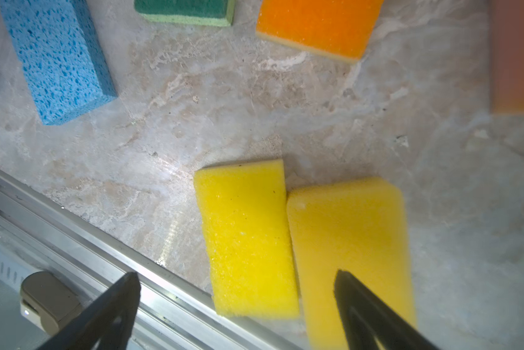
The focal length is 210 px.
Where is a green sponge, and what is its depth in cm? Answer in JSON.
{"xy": [194, 2], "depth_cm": 14.1}
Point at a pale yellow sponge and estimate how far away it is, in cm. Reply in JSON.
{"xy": [241, 192], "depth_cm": 15.6}
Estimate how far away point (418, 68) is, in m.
0.132
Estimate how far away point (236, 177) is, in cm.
15.5
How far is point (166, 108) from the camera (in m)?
0.177
